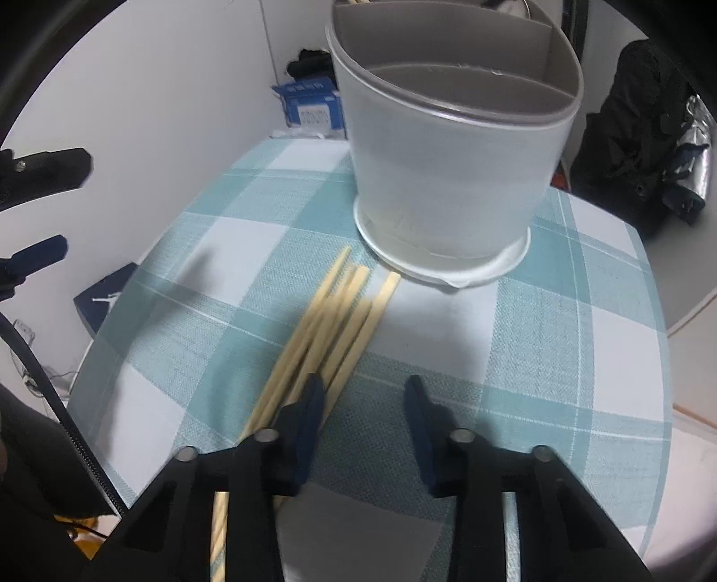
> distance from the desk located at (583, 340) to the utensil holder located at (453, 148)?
0.136 meters or so.
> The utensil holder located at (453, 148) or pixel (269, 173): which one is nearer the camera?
It looks like the utensil holder located at (453, 148) is nearer.
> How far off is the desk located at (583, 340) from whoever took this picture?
I'd say 0.129 meters.
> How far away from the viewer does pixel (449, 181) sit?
About 0.092 meters from the camera.
